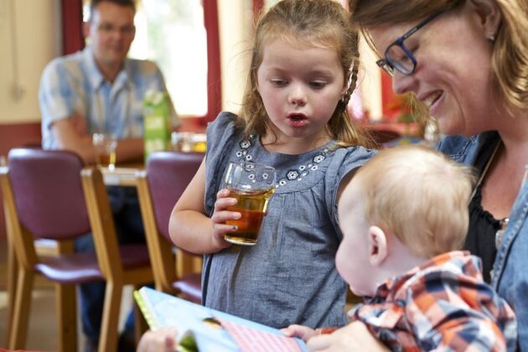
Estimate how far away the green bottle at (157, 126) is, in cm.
406.2
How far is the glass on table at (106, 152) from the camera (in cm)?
418.4
